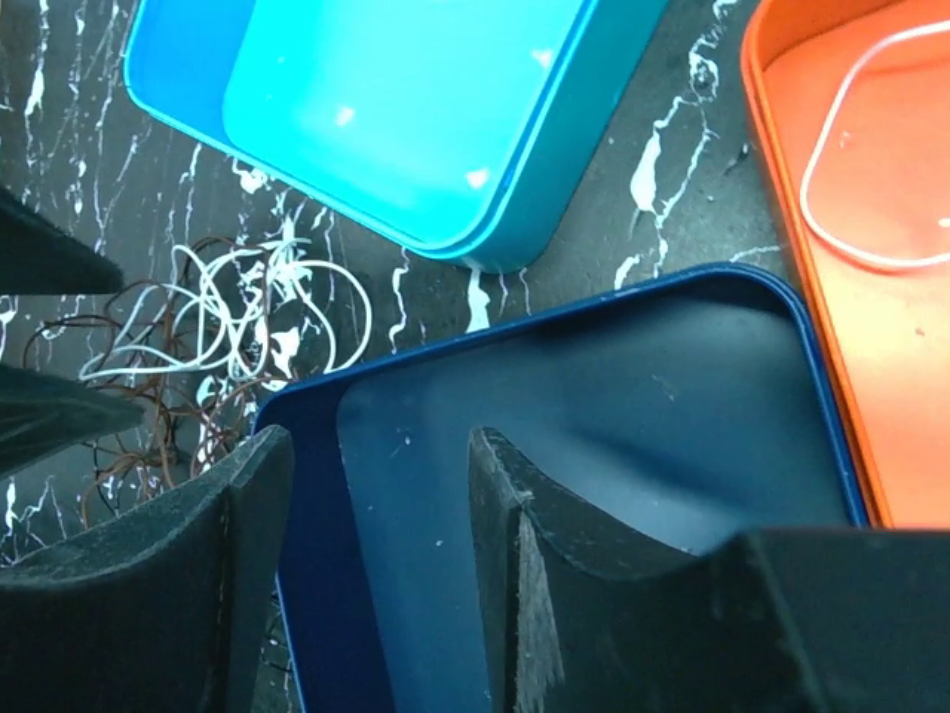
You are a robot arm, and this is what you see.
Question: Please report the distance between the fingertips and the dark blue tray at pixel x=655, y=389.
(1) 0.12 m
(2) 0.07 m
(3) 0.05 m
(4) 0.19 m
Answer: (1)

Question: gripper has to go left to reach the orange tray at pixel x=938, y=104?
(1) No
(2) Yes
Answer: (1)

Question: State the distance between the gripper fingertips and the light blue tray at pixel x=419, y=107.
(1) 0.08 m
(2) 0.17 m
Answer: (2)

